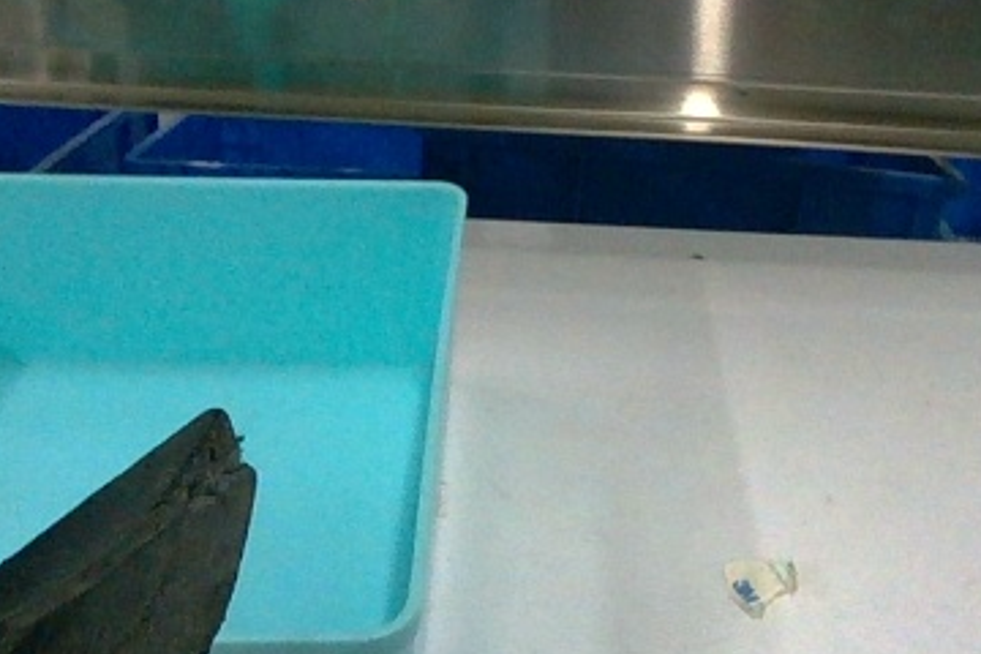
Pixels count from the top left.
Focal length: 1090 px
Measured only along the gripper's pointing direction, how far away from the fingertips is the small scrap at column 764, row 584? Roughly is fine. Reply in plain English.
Approximately 22 centimeters.
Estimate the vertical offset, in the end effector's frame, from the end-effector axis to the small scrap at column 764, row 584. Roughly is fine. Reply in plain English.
Move 28 centimeters down.
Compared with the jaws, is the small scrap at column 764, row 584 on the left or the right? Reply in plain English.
Should be right.
